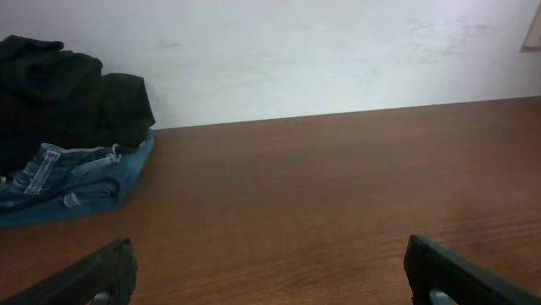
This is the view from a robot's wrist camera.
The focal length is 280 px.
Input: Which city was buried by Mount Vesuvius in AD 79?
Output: The Roman city of Pompeii was buried by the eruption.
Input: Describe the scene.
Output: A brown wooden surface stands against a white wall, with a dark cloth item piled on folded blue denim at the left. Most of the surface is empty. Dark gripper fingers show at the bottom corners.
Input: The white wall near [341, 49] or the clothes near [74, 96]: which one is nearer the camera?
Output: the clothes
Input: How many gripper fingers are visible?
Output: Two
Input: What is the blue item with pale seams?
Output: A folded denim garment
